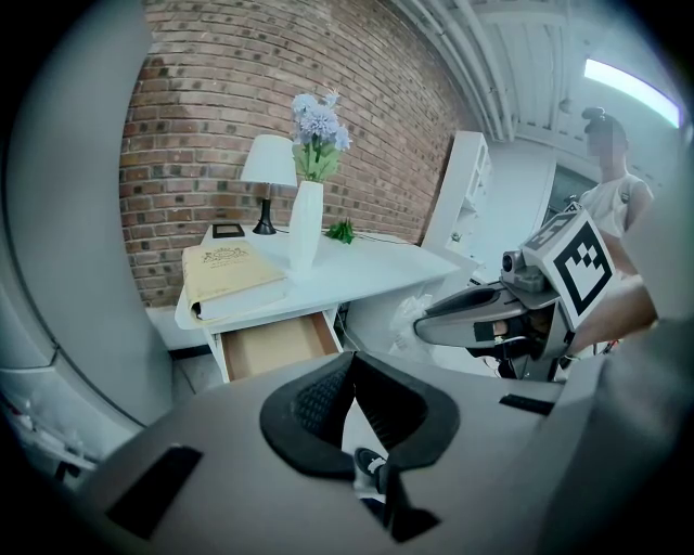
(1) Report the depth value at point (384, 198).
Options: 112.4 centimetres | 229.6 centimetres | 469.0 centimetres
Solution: 112.4 centimetres
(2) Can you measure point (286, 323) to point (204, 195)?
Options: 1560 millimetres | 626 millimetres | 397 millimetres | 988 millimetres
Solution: 626 millimetres
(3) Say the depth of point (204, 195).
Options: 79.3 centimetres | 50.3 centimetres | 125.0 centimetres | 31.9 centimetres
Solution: 50.3 centimetres
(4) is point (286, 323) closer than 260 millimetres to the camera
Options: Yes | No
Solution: No
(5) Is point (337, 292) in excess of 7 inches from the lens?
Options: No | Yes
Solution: Yes
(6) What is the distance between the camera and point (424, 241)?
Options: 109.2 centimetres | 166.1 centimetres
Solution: 166.1 centimetres
